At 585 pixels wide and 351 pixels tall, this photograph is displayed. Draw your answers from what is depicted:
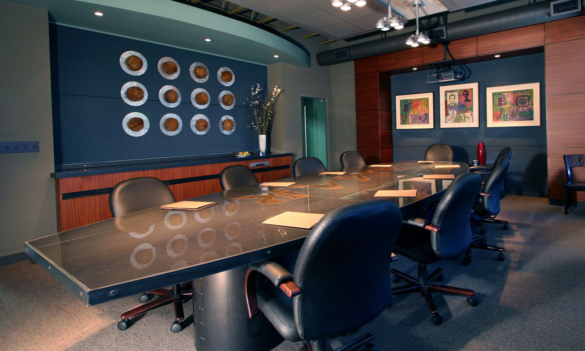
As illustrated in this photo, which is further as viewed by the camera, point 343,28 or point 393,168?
point 343,28

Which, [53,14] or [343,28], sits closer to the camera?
[53,14]

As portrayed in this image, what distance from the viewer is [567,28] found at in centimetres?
519

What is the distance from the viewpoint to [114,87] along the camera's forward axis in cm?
468

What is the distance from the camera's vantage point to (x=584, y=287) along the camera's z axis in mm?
2672

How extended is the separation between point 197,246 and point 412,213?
2425 millimetres

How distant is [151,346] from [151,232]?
777mm

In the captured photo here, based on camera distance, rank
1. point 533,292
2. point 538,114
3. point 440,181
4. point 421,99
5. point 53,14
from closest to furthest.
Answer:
point 533,292
point 440,181
point 53,14
point 538,114
point 421,99

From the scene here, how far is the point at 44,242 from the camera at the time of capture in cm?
174

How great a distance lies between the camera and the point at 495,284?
110 inches

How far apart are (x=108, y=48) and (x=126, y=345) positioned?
3.93 meters

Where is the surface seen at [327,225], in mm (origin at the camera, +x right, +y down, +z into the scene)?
(127, 184, 1271)

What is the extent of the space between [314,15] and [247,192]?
12.0ft

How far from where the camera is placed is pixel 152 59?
200 inches

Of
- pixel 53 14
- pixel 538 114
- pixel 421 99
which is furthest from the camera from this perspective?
pixel 421 99

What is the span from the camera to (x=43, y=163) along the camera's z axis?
3.86 meters

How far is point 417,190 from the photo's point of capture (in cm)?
276

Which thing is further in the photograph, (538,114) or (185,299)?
(538,114)

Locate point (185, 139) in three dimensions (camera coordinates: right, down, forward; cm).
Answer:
(-171, -58, 555)

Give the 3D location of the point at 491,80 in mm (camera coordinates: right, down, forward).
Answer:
(3687, -1752, 6461)

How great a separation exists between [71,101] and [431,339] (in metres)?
4.61

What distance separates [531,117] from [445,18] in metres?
2.30

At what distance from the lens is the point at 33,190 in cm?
380
